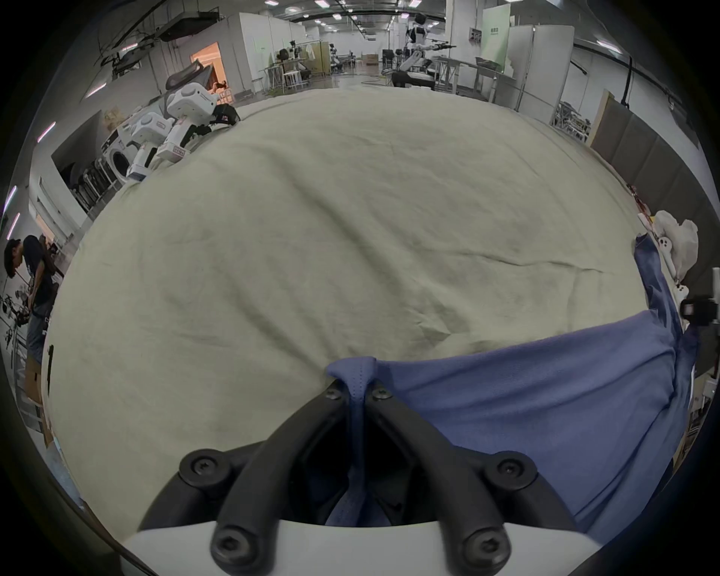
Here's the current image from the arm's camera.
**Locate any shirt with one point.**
column 526, row 394

